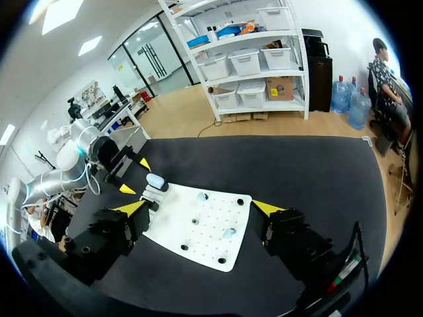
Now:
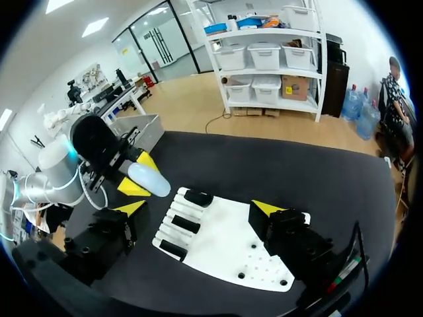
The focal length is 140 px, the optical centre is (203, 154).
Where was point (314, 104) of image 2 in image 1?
[302, 102]
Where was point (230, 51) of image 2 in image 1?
[212, 61]
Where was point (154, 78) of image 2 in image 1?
[151, 92]
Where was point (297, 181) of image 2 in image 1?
[242, 167]
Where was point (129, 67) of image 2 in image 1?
[126, 82]
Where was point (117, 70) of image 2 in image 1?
[114, 86]
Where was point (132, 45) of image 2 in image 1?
[127, 61]
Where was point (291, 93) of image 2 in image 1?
[277, 94]
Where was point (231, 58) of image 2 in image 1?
[214, 68]
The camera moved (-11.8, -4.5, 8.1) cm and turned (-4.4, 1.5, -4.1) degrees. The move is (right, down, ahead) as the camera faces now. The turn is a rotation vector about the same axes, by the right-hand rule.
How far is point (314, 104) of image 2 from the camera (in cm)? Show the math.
Match in image 1: (302, 102)
Lens distortion: too large to triangulate
Estimated depth: about 114.1 cm
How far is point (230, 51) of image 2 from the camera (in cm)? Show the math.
Match in image 1: (212, 61)
Lens distortion: too large to triangulate
Estimated depth: about 103.1 cm
